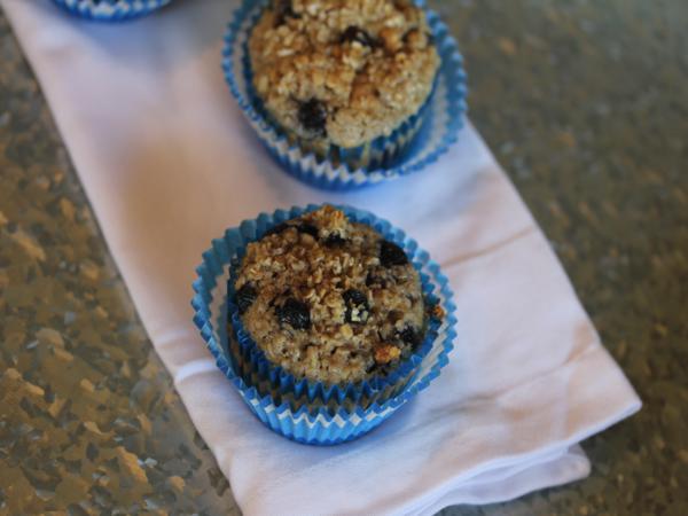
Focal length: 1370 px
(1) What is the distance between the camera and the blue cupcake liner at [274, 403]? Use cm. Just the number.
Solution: 41.3
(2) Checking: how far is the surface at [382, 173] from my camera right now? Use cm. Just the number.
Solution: 46.1
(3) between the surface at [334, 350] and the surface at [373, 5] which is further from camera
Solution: surface at [373, 5]
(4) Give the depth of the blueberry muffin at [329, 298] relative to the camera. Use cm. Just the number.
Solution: 40.2
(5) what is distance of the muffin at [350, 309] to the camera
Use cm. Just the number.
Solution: 40.3
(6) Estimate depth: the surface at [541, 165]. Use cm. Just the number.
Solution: 50.8
